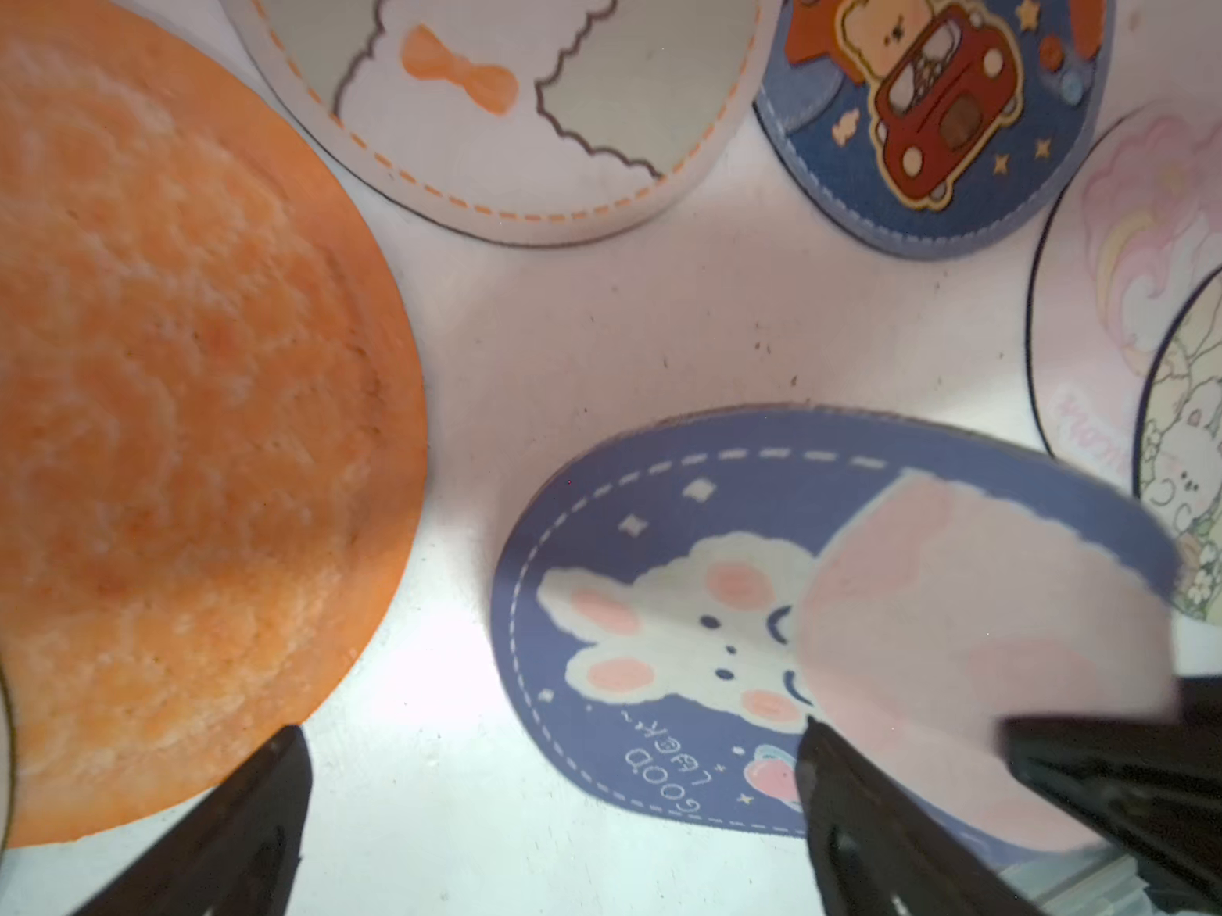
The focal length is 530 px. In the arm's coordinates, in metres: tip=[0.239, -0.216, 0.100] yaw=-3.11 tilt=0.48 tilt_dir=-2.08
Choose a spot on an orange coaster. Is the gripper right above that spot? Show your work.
Orange coaster: pixel (79, 407)
Spot straight below the gripper: (485, 619)
Offset right in the image ≈ -0.109 m
Offset up in the image ≈ 0.062 m
Image right, in the arm's axes = (cos(yaw), sin(yaw)) = (cos(-3.11), sin(-3.11)) = (-1.000, -0.032)
Image up, in the arm's axes = (-sin(yaw), cos(yaw)) = (0.032, -1.000)
Move = offset right * image right + offset up * image up = -0.109 * (-1.000, -0.032) + 0.062 * (0.032, -1.000) = (0.111, -0.059) m
Target = tip + move = (0.239, -0.216) + (0.111, -0.059) = (0.350, -0.275) m
Distance to move = sqrt(0.111^2 + (-0.059)^2) = 0.126 m
Lined up (within 0.02 m)? 0.126 >= 0.02, so no
